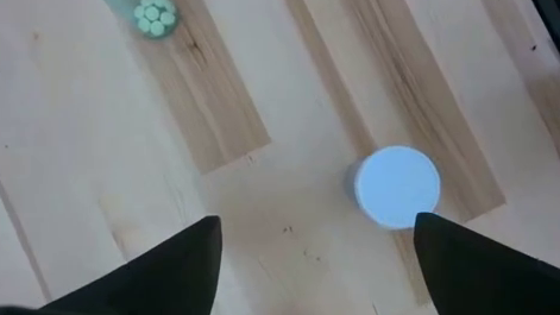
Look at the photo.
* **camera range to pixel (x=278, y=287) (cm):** 18
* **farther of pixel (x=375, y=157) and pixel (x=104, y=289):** pixel (x=375, y=157)
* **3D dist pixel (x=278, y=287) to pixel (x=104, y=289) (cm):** 13
